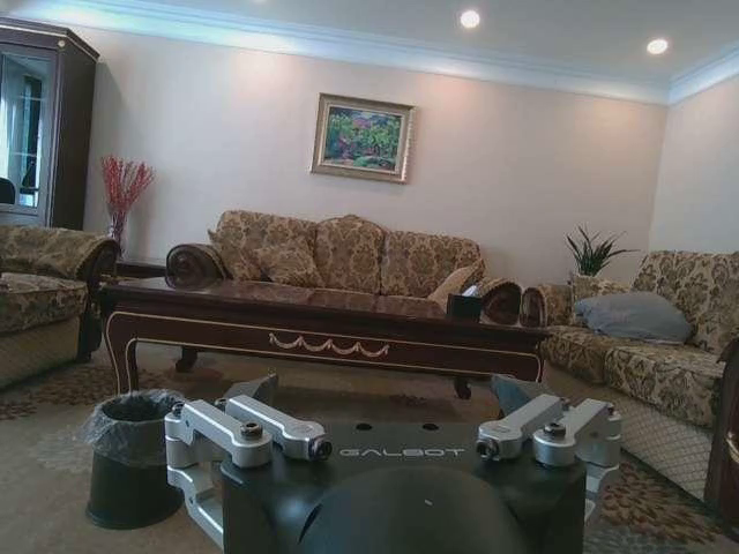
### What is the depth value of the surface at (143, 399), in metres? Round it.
1.26 metres

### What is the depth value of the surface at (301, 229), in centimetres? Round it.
345 centimetres

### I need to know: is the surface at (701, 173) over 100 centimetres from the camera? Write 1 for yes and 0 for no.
1

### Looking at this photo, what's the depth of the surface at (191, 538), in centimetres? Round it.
107 centimetres

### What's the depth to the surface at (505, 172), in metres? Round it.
3.79 metres

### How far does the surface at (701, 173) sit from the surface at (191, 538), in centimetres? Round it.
407 centimetres

